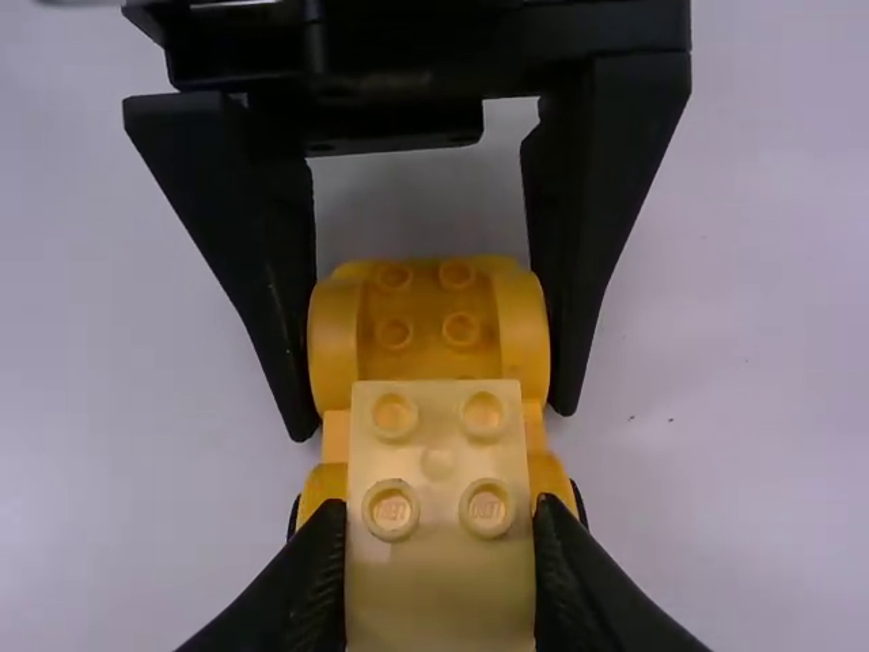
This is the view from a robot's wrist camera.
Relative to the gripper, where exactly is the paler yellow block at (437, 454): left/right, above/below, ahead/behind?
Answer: Left 0.0 inches, up 0.4 inches and forward 0.3 inches
